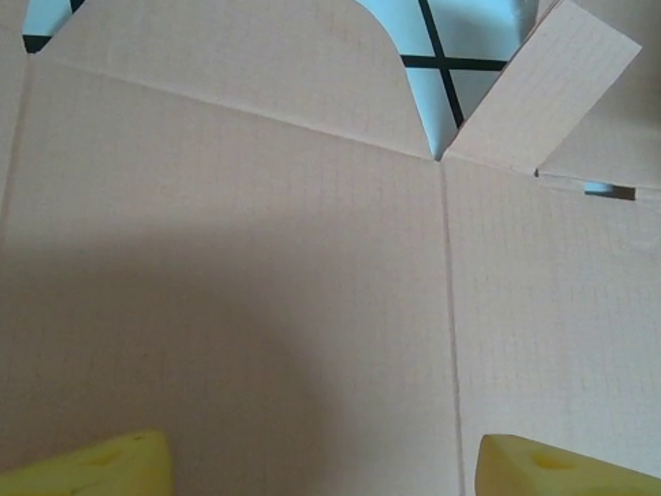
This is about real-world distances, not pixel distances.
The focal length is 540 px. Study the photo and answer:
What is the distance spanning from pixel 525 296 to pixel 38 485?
0.423ft

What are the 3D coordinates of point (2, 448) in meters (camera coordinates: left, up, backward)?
(0.054, -0.033, -0.085)

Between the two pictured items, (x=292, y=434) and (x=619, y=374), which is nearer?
(x=292, y=434)

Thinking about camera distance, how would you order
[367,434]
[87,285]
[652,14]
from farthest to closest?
[652,14]
[367,434]
[87,285]

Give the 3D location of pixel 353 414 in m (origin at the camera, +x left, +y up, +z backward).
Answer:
(-0.005, -0.037, -0.119)

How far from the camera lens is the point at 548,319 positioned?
0.157 metres

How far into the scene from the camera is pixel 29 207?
0.097 meters

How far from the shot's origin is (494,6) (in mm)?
184

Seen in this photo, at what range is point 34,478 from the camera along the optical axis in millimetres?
72

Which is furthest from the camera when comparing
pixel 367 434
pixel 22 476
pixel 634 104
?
pixel 634 104

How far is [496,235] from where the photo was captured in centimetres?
15.6

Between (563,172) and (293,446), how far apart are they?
0.127m

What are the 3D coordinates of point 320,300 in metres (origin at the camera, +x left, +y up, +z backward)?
(0.002, -0.012, -0.122)

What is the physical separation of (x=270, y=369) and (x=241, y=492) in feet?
0.080

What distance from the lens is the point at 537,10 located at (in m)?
0.194

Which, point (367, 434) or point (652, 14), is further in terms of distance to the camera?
point (652, 14)

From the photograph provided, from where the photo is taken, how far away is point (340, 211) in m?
0.131

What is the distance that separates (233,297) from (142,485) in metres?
0.042

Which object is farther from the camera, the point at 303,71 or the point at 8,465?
the point at 303,71

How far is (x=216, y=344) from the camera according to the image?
10.8 cm

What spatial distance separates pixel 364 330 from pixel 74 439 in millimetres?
64

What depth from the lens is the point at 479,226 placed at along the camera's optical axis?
15.3 centimetres

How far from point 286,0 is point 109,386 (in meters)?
0.104
